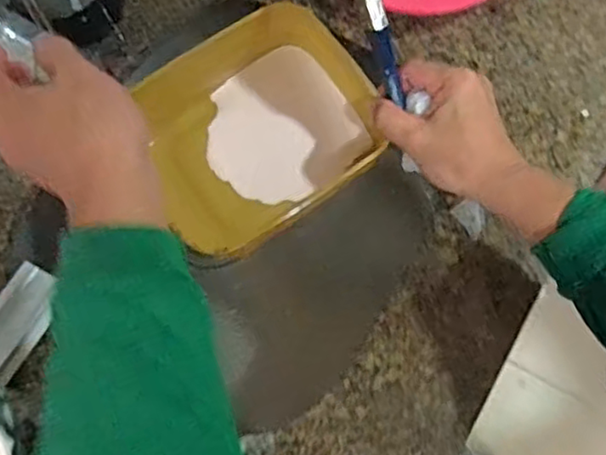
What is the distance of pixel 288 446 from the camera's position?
20.83 inches

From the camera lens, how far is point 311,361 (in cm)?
73.4

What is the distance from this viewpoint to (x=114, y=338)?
1.032 feet

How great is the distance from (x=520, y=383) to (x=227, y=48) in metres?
1.16

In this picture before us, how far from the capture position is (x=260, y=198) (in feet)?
1.94

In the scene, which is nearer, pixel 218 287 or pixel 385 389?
pixel 385 389

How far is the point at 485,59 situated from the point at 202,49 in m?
0.27

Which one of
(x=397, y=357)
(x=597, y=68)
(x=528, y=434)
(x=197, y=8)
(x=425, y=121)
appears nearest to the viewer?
(x=425, y=121)

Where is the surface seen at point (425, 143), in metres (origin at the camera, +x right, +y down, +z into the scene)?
(0.095, -0.064, 0.492)

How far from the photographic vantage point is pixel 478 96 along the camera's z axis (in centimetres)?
48.3

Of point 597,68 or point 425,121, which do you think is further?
point 597,68

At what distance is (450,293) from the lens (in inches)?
21.67

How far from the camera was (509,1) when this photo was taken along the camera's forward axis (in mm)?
642

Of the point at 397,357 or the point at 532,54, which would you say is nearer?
the point at 397,357

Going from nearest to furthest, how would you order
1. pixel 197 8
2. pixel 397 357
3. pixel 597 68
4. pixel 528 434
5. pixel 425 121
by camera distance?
pixel 425 121 → pixel 397 357 → pixel 597 68 → pixel 197 8 → pixel 528 434

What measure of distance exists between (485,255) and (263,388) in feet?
1.01

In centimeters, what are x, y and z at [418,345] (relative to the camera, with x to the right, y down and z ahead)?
(9.8, 9.8, 54.0)

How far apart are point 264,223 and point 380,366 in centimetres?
15.8

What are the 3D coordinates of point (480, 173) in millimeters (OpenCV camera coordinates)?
(132, -40, 471)

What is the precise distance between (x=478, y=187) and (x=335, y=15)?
29.6 cm

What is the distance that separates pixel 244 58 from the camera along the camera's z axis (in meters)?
0.59

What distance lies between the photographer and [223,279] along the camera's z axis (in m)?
0.74

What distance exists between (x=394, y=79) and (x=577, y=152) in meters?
0.20
